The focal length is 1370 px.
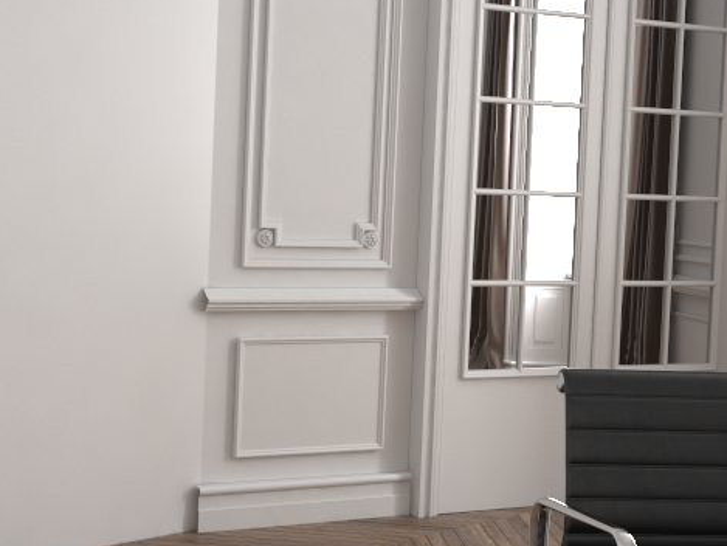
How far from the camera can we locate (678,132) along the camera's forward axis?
5487mm

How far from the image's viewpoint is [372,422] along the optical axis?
4.93 metres

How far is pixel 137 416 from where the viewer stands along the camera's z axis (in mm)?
4389

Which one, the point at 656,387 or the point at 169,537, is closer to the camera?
the point at 656,387

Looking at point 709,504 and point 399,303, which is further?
point 399,303

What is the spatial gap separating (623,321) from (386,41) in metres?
1.48

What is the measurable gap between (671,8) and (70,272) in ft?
8.71

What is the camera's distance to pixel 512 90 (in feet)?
16.7

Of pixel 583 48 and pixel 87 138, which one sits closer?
pixel 87 138

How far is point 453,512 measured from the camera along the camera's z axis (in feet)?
16.7

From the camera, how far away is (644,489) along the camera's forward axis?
2.11 m

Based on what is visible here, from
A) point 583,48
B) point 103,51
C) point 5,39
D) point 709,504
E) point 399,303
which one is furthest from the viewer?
point 583,48

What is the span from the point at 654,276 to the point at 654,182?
14.5 inches

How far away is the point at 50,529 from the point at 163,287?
846 millimetres

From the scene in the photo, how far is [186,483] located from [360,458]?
68 centimetres

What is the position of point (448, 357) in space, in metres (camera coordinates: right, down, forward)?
(0.30, 0.30, 5.03)

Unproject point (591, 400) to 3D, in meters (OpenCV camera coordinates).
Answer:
(0.34, 0.19, 2.13)

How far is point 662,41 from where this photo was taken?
5.43 m

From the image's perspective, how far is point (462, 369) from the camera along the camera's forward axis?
505 cm

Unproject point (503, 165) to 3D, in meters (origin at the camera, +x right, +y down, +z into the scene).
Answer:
(0.50, -0.39, 5.09)

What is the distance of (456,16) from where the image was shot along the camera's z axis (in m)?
4.91

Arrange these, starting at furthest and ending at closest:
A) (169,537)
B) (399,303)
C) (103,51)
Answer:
(399,303), (169,537), (103,51)

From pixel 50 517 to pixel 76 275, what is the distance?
2.46 feet
